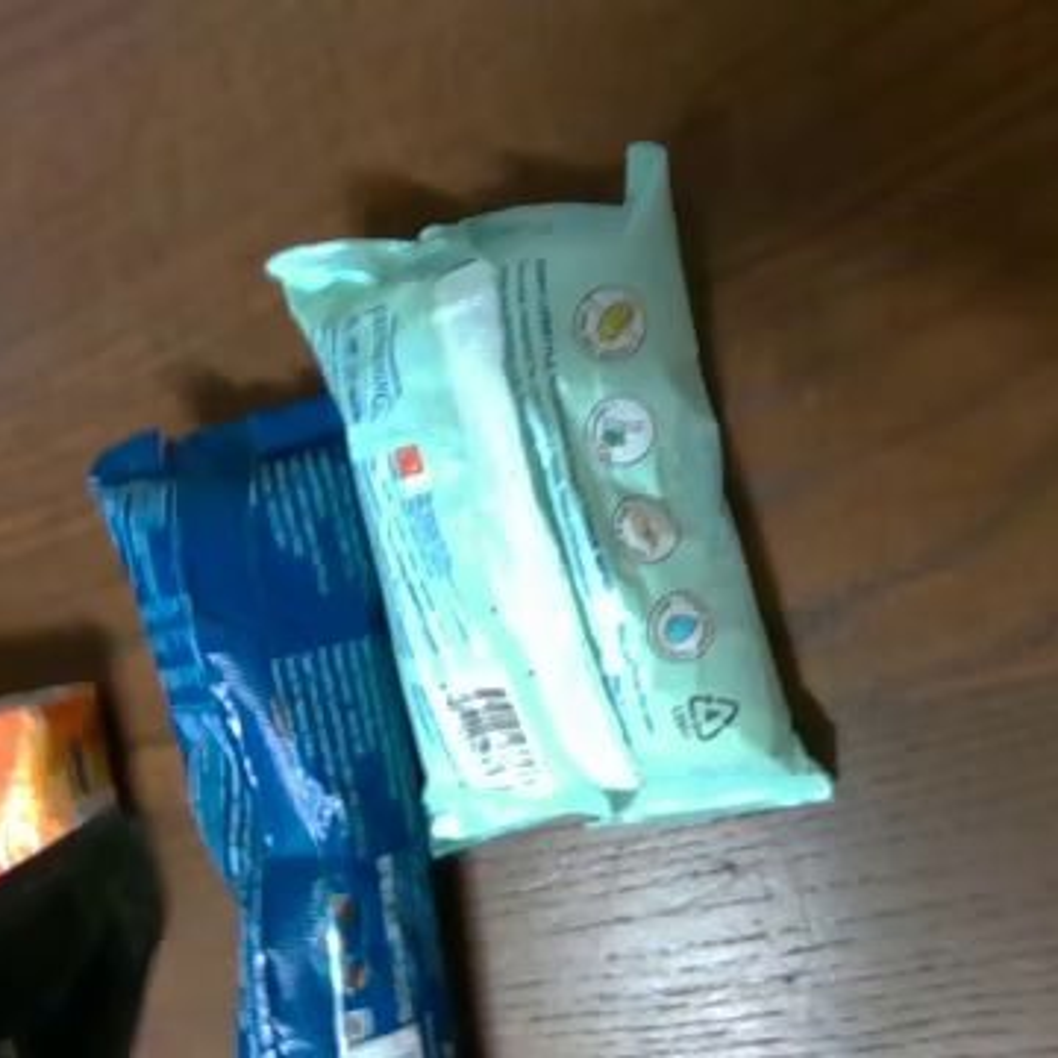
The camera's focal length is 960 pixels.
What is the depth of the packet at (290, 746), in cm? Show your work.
True span: about 4.7 cm
Edge pixels: (190, 769), (405, 720)
Apparent span = sqrt((405 - 190)^2 + (769 - 720)^2) = 221 px
Depth = focal length * true span / apparent span = 960 * 4.7 / 221 = 20.4 cm
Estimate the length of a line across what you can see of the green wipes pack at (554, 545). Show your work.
True span: about 11.8 cm
Edge pixels: (469, 222), (627, 822)
Apparent span = sqrt((627 - 469)^2 + (822 - 222)^2) = 620 px
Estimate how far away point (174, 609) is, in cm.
19.2
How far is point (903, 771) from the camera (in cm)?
18.3
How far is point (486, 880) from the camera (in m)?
0.212
